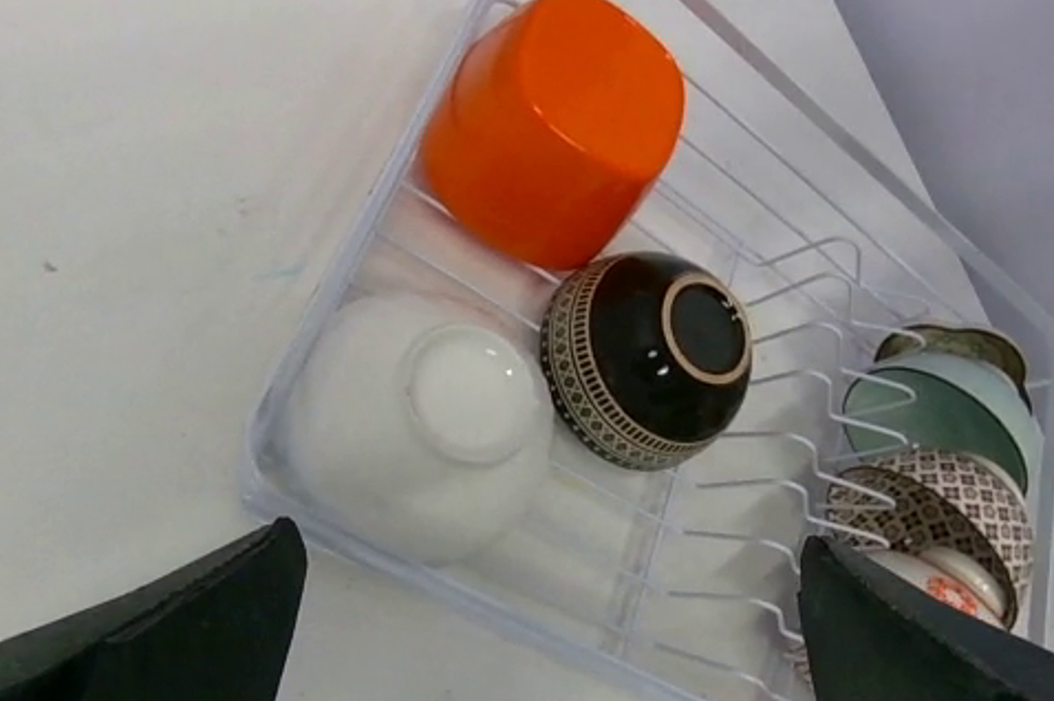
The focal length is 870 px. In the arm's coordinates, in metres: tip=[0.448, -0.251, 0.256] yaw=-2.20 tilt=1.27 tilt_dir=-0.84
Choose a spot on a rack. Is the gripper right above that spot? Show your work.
Rack: at (658, 580)
Where the gripper would land: (243, 652)
Offset right in the image ≈ 0.206 m
Offset up in the image ≈ 0.050 m
Image right, in the arm's axes = (cos(yaw), sin(yaw)) = (cos(-2.20), sin(-2.20)) = (-0.589, -0.808)
Image up, in the arm's axes = (-sin(yaw), cos(yaw)) = (0.808, -0.589)
Move = offset right · image right + offset up · image up = 0.206 · (-0.589, -0.808) + 0.050 · (0.808, -0.589) = (-0.081, -0.196) m
Goal = tip + move = (0.448, -0.251) + (-0.081, -0.196) = (0.367, -0.447) m
Distance to move = √((-0.081)² + (-0.196)²) = 0.212 m
Lined up (within 0.02 m)? 0.212 ≥ 0.02, so no
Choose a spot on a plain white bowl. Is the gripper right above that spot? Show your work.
Plain white bowl: at (417, 430)
Where the gripper would land: (243, 652)
Offset right in the image ≈ 0.033 m
Offset up in the image ≈ 0.075 m
Image right, in the arm's axes = (cos(yaw), sin(yaw)) = (cos(-2.20), sin(-2.20)) = (-0.589, -0.808)
Image up, in the arm's axes = (-sin(yaw), cos(yaw)) = (0.808, -0.589)
Move = offset right · image right + offset up · image up = 0.033 · (-0.589, -0.808) + 0.075 · (0.808, -0.589) = (0.041, -0.071) m
Goal = tip + move = (0.448, -0.251) + (0.041, -0.071) = (0.489, -0.322) m
Distance to move = √(0.041² + (-0.071)²) = 0.082 m
Lined up (within 0.02 m)? 0.082 ≥ 0.02, so no
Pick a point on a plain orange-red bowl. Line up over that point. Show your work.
Plain orange-red bowl: at (558, 117)
Where the gripper would land: (243, 652)
Offset right in the image ≈ 0.075 m
Offset up in the image ≈ 0.214 m
Image right, in the arm's axes = (cos(yaw), sin(yaw)) = (cos(-2.20), sin(-2.20)) = (-0.589, -0.808)
Image up, in the arm's axes = (-sin(yaw), cos(yaw)) = (0.808, -0.589)
Move = offset right · image right + offset up · image up = 0.075 · (-0.589, -0.808) + 0.214 · (0.808, -0.589) = (0.129, -0.187) m
Goal = tip + move = (0.448, -0.251) + (0.129, -0.187) = (0.577, -0.438) m
Distance to move = √(0.129² + (-0.187)²) = 0.227 m
Already lined up (within 0.02 m)? 0.227 ≥ 0.02, so no
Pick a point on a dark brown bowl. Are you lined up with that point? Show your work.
Dark brown bowl: at (647, 344)
Where the gripper would land: (243, 652)
Offset right in the image ≈ 0.141 m
Offset up in the image ≈ 0.138 m
Image right, in the arm's axes = (cos(yaw), sin(yaw)) = (cos(-2.20), sin(-2.20)) = (-0.589, -0.808)
Image up, in the arm's axes = (-sin(yaw), cos(yaw)) = (0.808, -0.589)
Move = offset right · image right + offset up · image up = 0.141 · (-0.589, -0.808) + 0.138 · (0.808, -0.589) = (0.028, -0.195) m
Goal = tip + move = (0.448, -0.251) + (0.028, -0.195) = (0.476, -0.446) m
Distance to move = √(0.028² + (-0.195)²) = 0.197 m
Lined up (within 0.02 m)? 0.197 ≥ 0.02, so no
